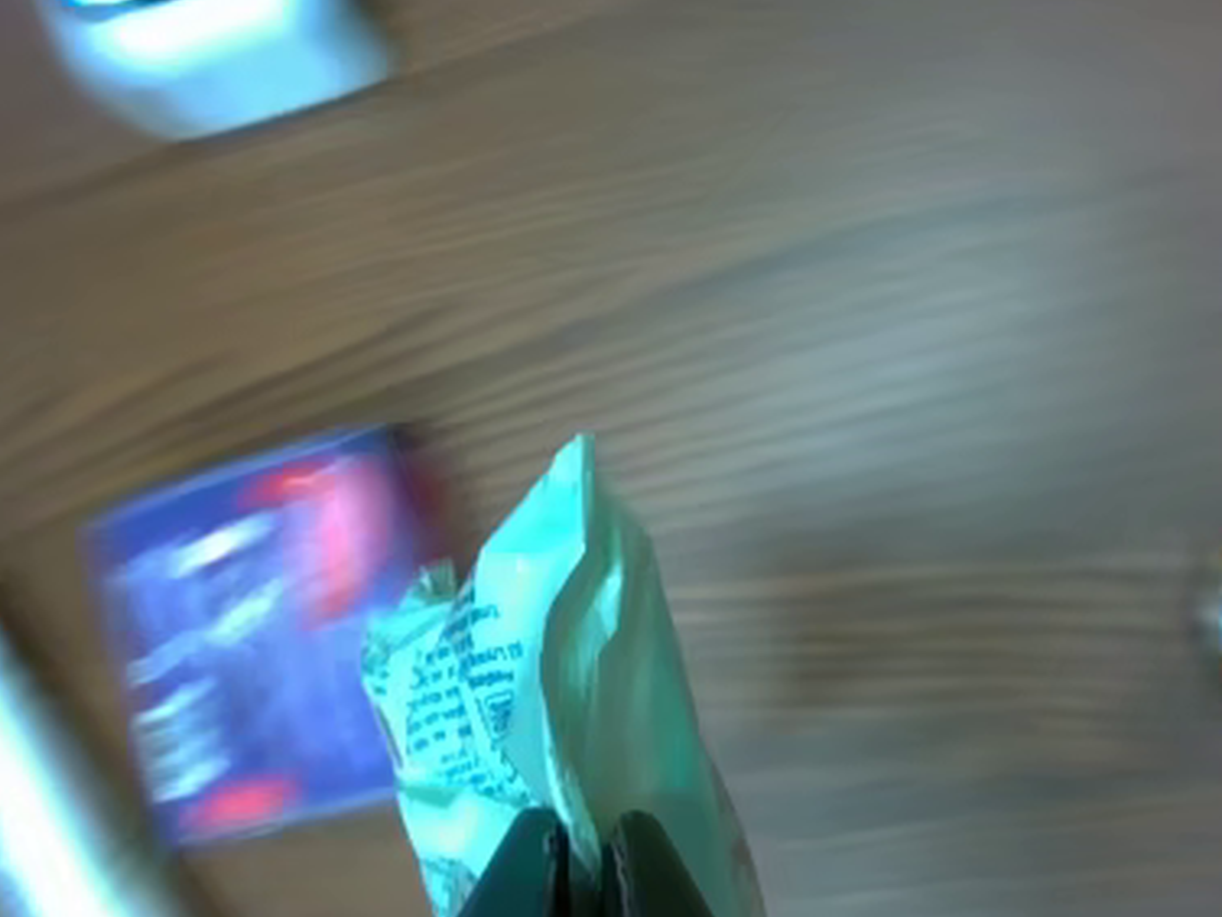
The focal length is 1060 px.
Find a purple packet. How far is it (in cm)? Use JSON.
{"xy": [251, 557], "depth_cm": 36.5}
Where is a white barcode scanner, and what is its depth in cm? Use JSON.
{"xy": [209, 27], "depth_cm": 37.4}
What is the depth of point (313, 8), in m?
0.372
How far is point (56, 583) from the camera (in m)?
0.463
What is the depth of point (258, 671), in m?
0.365
